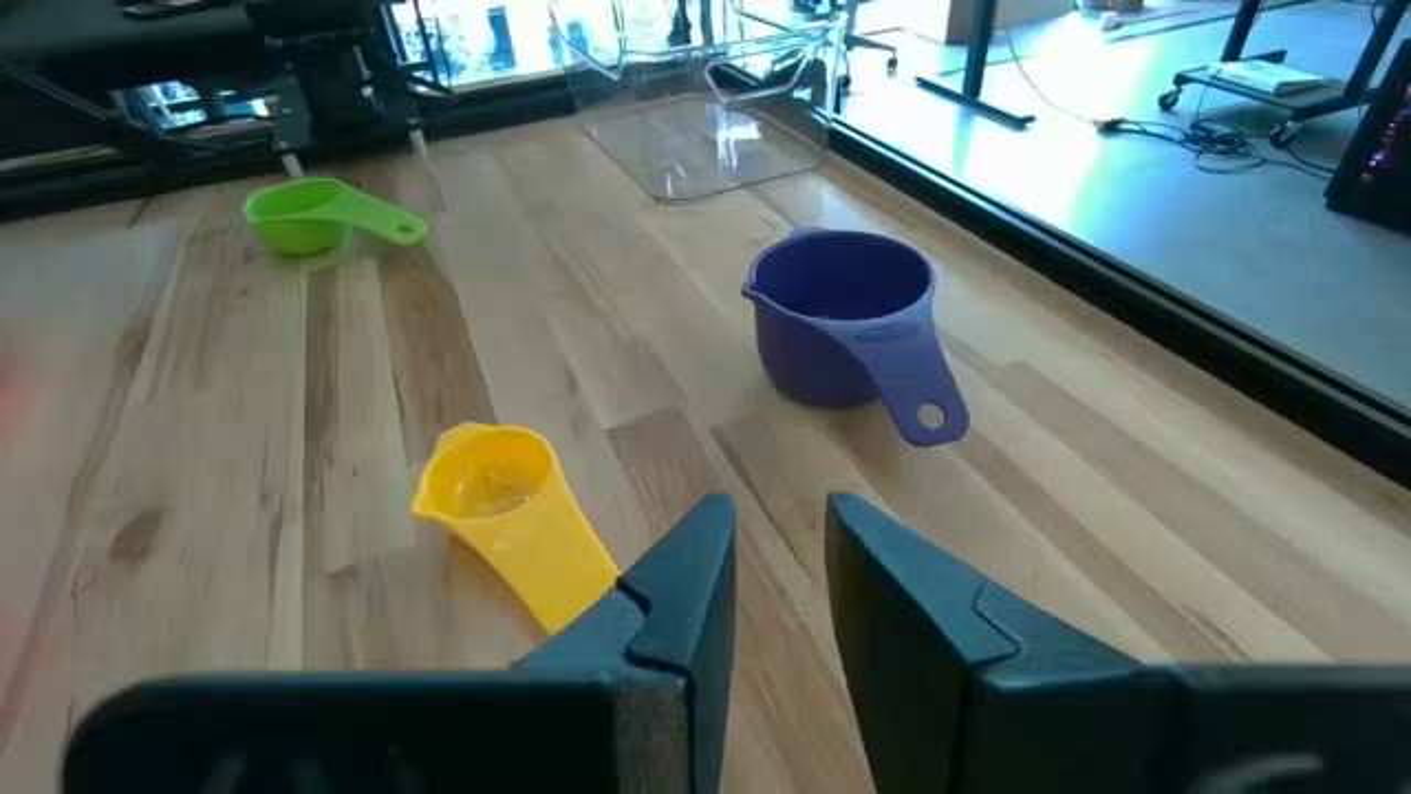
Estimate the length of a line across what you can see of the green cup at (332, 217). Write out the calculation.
True span ≈ 11.4 cm
Opposite edges: (248, 217), (419, 217)
Span in the image = 419 − 248 = 171 px
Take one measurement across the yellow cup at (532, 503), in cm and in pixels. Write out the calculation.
True span ≈ 4.3 cm
Opposite edges: (486, 556), (562, 470)
Span in the image = √((562 − 486)² + (556 − 470)²) = 115 px
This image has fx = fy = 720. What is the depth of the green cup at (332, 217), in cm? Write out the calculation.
Distance from the camera = focal length × true span ÷ span in the image = 720 × 11.4 ÷ 171 = 48.0 cm
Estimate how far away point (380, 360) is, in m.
0.391
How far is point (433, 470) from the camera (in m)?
0.290
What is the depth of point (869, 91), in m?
3.348
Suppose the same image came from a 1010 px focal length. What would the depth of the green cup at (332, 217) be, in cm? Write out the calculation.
Distance from the camera = focal length × true span ÷ span in the image = 1010 × 11.4 ÷ 171 = 67.3 cm
